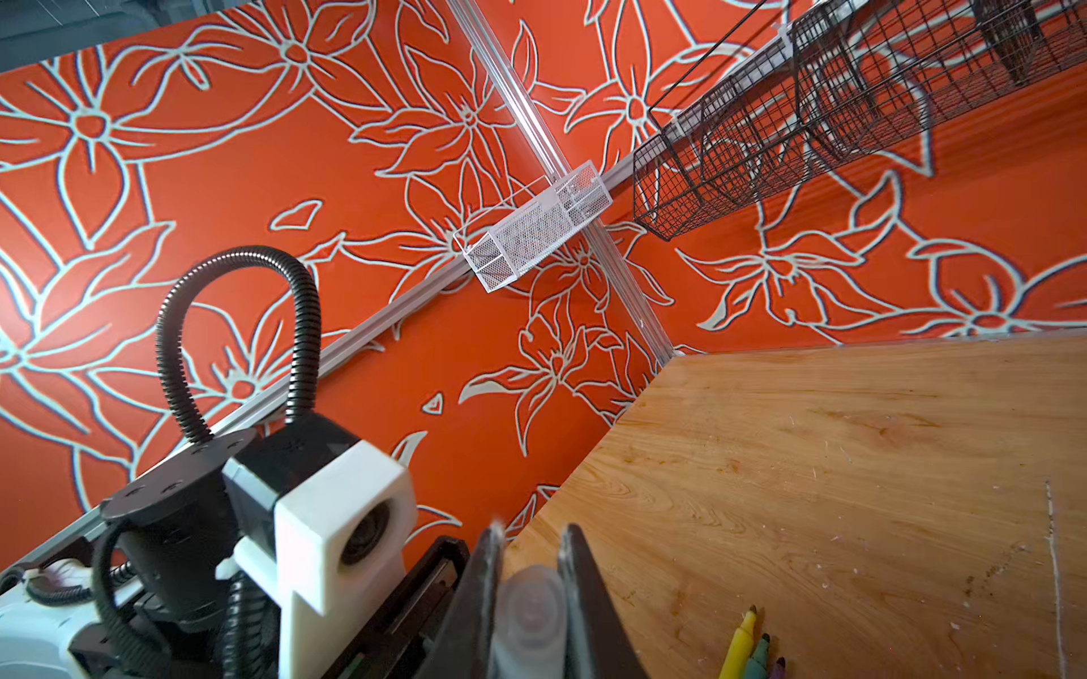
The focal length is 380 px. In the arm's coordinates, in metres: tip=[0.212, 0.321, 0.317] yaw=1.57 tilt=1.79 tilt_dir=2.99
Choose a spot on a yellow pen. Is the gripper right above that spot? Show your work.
Yellow pen: at (741, 644)
Spot straight below the gripper: below the image
Offset right in the image ≈ 0.012 m
Offset up in the image ≈ 0.183 m
Image right, in the arm's axes = (cos(yaw), sin(yaw)) = (cos(1.57), sin(1.57)) = (0.001, 1.000)
Image up, in the arm's axes = (-sin(yaw), cos(yaw)) = (-1.000, 0.001)
Move = offset right * image right + offset up * image up = 0.012 * (0.001, 1.000) + 0.183 * (-1.000, 0.001) = (-0.183, 0.012) m
Target = tip + move = (0.212, 0.321) + (-0.183, 0.012) = (0.029, 0.333) m
Length of the move = sqrt((-0.183)^2 + 0.012^2) = 0.183 m
Lined up (within 0.02 m)? 0.183 >= 0.02, so no
